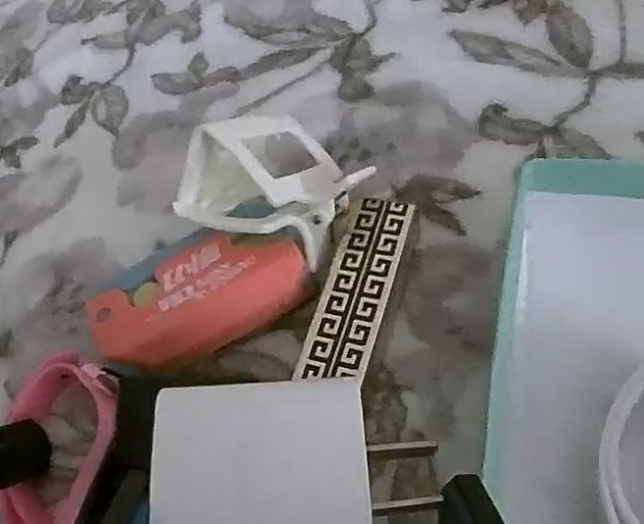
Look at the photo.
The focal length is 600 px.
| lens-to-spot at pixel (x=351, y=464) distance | 0.104 m. |
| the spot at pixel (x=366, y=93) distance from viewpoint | 0.232 m. |
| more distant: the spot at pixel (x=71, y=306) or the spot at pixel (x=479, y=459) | The spot at pixel (x=71, y=306). |
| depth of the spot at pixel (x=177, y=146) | 0.244 m. |
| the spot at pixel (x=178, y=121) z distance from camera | 0.253 m. |
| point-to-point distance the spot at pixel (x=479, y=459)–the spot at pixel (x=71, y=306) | 0.156 m. |
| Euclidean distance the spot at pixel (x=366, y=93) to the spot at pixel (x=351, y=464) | 0.164 m. |
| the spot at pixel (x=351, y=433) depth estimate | 0.106 m. |
